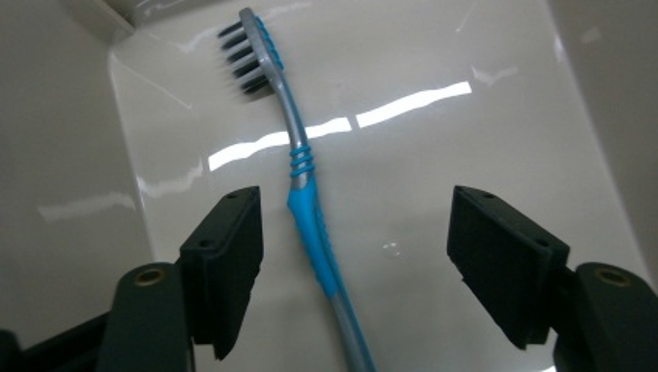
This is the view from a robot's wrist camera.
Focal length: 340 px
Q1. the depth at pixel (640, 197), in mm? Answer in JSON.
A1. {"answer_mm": 116}

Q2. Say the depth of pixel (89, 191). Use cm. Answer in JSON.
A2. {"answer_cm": 11.1}

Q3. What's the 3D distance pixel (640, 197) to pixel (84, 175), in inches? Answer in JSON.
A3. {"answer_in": 7.4}

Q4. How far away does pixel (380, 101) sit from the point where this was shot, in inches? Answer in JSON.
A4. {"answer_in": 5.2}

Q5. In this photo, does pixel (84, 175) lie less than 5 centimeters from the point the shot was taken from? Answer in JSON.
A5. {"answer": false}

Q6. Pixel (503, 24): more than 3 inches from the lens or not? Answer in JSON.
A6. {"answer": true}

